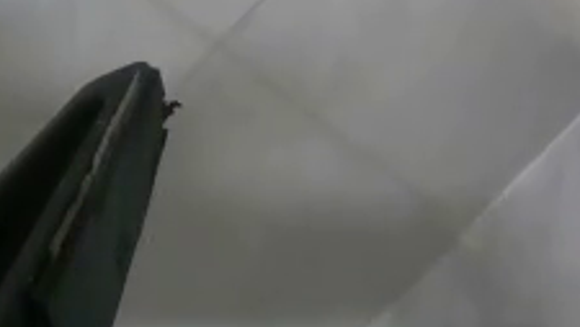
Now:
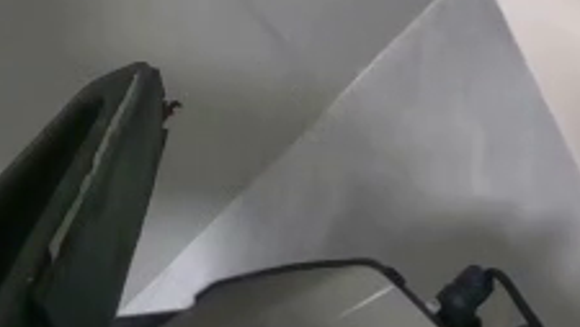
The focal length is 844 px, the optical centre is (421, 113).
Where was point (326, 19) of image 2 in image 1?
[454, 152]
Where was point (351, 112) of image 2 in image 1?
[486, 240]
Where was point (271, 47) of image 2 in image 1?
[396, 188]
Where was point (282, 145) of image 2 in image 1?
[412, 274]
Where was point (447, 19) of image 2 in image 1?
out of view
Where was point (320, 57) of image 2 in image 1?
[450, 189]
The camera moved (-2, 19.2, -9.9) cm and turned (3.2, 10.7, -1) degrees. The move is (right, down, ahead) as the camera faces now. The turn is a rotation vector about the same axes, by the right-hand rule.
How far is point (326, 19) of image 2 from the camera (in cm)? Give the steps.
In image 1: (454, 152)
Lens distortion: small
Without the rotation = (454, 152) rotated by (-3.2, -10.7, 1) degrees = (294, 199)
Parallax in y = 199 - 19 = 180 px
Pixels from centre = 199 - 113 = 86 px
Depth = (focal length * move down - pixels from centre * move ahead) / parallax = (844 * 19.2 - 86 * (-9.9)) / 180 = (16204.8 - (-851.4)) / 180 = 17056.2 / 180 = 94.8 cm
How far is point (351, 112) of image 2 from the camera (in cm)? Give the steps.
In image 1: (486, 240)
Lens distortion: small
Without the rotation = (486, 240) rotated by (-3.2, -10.7, 1) degrees = (325, 289)
Parallax in y = 289 - 112 = 177 px
Pixels from centre = 289 - 113 = 176 px
Depth = (focal length * move down - pixels from centre * move ahead) / parallax = (844 * 19.2 - 176 * (-9.9)) / 177 = (16204.8 - (-1742.4)) / 177 = 17947.2 / 177 = 101.4 cm
